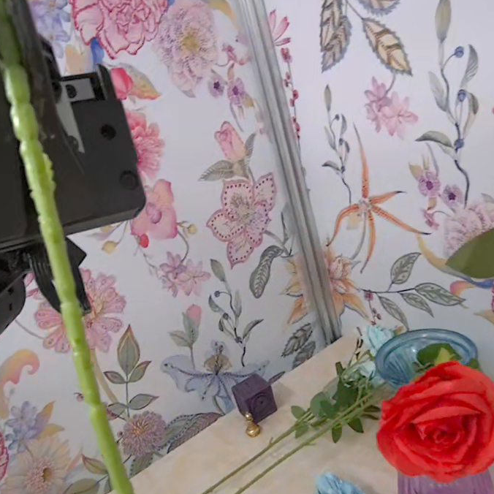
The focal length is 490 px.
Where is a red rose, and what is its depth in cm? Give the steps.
Position in the image: (441, 430)
Endpoints: (430, 369), (446, 482)
Size in pixels = sqrt((446 - 430)^2 + (482 - 369)^2) = 114 px
True size: about 7.1 cm
Distance from the camera = focal length * true size / size in pixels = 490 * 7.1 / 114 = 30.5 cm
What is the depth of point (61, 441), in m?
0.868
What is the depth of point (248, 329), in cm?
101.6
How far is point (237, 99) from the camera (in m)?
0.895
